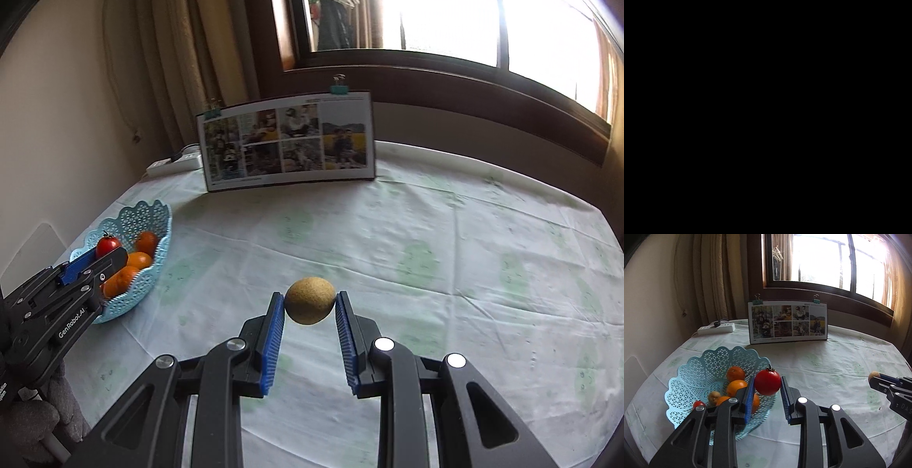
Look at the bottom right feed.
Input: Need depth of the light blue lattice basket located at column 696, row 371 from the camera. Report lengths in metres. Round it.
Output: 0.22 metres.
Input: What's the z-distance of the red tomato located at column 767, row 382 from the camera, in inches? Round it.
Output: 4 inches.
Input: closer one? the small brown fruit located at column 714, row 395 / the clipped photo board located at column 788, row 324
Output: The small brown fruit.
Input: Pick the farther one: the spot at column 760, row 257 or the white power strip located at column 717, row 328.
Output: The spot at column 760, row 257.
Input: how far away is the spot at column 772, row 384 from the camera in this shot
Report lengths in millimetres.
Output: 102 millimetres.
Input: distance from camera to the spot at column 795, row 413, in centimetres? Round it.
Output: 7 centimetres.
